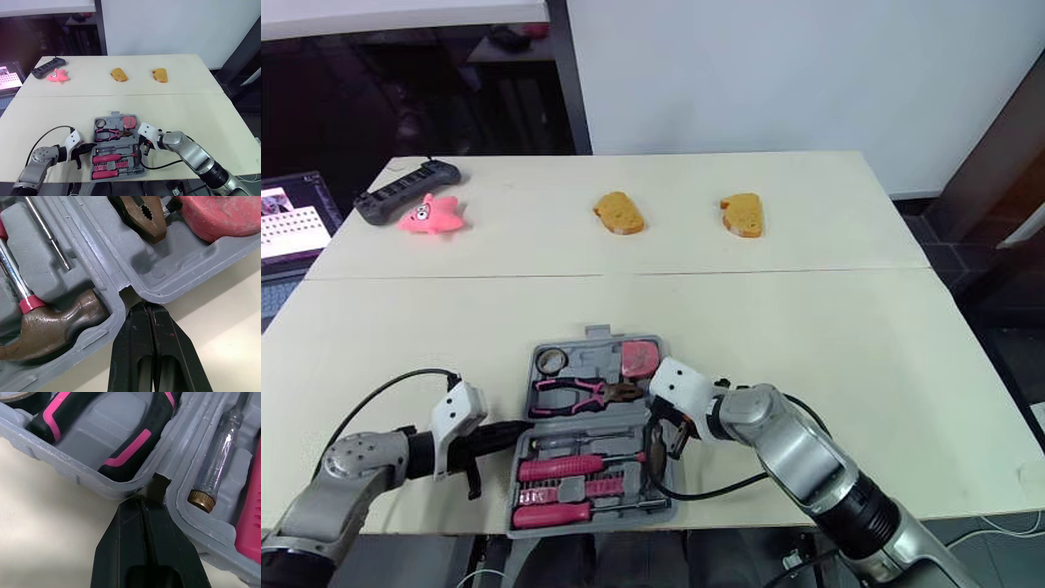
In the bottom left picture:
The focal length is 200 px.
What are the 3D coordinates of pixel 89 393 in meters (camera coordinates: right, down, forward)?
(-0.022, -0.051, 0.105)

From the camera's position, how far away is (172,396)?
0.109 metres

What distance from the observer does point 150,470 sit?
8.4 cm

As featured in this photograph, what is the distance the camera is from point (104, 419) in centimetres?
10.9

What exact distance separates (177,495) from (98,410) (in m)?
0.065

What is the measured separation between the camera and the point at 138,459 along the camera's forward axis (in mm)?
91

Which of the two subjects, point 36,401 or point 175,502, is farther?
point 36,401

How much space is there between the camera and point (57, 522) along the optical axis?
0.319 feet

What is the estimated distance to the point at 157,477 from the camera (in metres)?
0.086

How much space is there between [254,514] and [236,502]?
0.58 inches

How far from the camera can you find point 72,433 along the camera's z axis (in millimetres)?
103

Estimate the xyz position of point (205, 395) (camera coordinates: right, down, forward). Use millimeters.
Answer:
(41, -51, 112)

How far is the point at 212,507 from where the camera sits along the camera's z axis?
3.50 inches

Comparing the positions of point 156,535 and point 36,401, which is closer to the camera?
point 156,535

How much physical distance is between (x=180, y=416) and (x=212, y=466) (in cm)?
2.9

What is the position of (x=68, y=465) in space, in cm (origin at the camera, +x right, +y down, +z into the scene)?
(-2.5, -1.0, 8.0)

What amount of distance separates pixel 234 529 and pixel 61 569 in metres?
0.075

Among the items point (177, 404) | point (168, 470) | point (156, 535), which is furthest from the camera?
point (177, 404)

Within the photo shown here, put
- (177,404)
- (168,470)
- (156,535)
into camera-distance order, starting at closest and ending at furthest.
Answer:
(156,535) → (168,470) → (177,404)

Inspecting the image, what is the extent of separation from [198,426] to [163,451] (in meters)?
0.026

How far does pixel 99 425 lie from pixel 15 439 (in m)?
0.042

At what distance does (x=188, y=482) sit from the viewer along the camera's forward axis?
0.085 m
